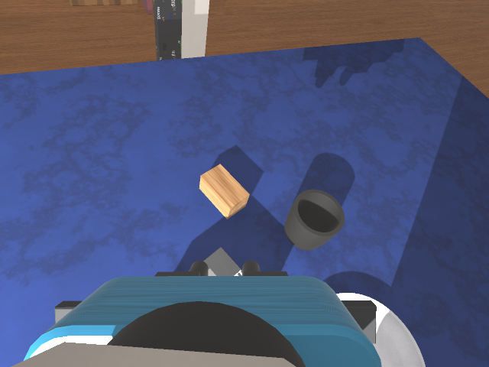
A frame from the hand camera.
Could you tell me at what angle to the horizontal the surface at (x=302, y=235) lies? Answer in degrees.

87°.

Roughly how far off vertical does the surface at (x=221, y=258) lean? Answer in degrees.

90°.

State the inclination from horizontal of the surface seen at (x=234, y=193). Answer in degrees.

0°.

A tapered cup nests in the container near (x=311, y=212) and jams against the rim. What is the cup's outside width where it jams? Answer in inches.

2 inches.

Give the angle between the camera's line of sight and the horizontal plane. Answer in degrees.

54°.

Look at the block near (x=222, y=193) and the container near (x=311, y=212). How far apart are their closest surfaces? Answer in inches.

2 inches.

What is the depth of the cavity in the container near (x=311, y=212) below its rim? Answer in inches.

2 inches.

